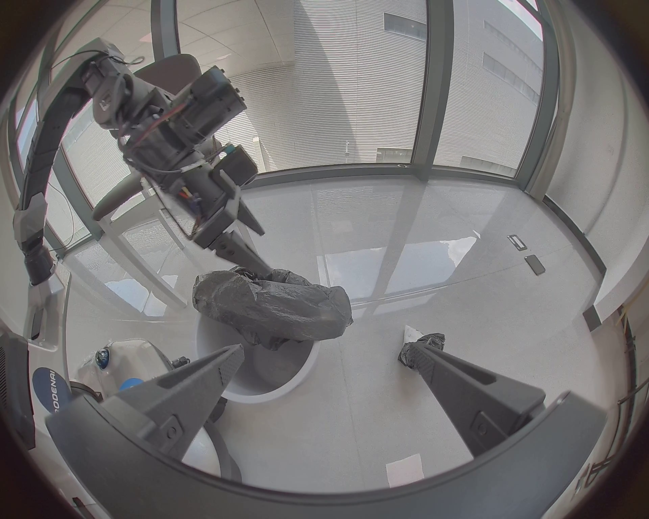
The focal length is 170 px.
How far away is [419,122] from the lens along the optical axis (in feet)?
2.75

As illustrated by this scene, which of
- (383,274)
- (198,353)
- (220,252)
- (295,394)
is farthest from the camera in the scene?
(383,274)

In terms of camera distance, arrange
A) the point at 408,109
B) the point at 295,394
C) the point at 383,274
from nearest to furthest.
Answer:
the point at 295,394, the point at 383,274, the point at 408,109

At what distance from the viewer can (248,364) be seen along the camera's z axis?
0.37 m

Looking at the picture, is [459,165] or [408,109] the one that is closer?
[408,109]

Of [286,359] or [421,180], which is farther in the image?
[421,180]

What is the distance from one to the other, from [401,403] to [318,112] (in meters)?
1.28

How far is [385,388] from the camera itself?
0.35m

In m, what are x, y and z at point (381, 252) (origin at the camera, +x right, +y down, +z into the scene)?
(0.209, -0.030, 0.629)

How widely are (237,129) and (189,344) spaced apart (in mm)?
1078

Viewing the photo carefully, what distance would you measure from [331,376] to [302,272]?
0.34 m

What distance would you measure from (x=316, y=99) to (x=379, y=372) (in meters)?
1.22

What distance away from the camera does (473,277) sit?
0.52m

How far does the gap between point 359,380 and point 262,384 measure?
228 millimetres

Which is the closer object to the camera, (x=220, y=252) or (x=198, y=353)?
(x=220, y=252)

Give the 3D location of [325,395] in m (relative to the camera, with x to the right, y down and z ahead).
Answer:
(0.001, 0.315, 0.347)

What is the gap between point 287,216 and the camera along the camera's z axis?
2.636 ft

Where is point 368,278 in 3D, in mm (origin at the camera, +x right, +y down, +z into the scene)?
(143, 58, 559)

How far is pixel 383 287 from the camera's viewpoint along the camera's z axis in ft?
1.75

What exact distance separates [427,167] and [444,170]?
0.24 m

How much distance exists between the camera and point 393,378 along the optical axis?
0.36 metres

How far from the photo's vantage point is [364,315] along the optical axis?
1.571ft

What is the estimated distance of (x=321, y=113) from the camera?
0.80 meters
